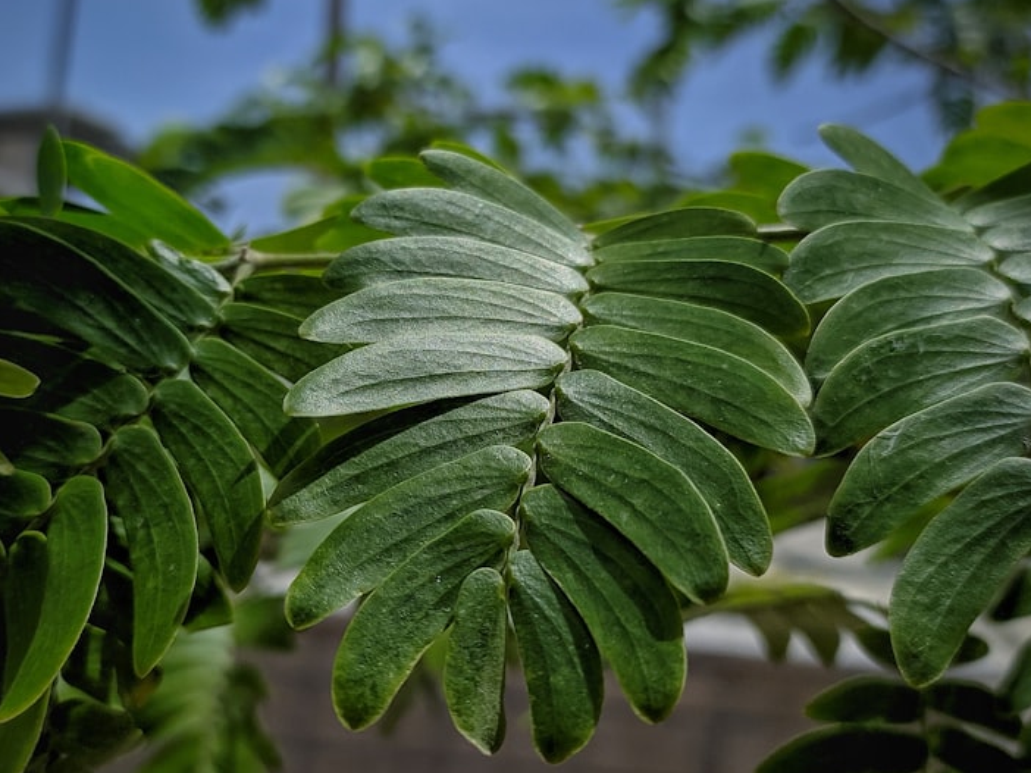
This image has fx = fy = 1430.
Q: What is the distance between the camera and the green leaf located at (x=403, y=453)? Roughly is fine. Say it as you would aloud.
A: Two hundred thirty-seven millimetres.
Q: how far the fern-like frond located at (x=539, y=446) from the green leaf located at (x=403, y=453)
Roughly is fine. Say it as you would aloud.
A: Twenty-three millimetres.
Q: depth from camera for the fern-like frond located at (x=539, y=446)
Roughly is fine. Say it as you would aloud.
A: Two hundred thirty-eight millimetres.
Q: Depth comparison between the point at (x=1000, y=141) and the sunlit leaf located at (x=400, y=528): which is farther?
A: The point at (x=1000, y=141).
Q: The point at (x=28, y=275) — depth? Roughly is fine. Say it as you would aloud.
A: Two hundred sixty millimetres.
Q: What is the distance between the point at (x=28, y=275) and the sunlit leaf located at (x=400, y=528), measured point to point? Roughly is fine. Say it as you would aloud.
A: Eighty-seven millimetres.
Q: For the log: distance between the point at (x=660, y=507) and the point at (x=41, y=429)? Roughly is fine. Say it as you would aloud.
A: One hundred nine millimetres.
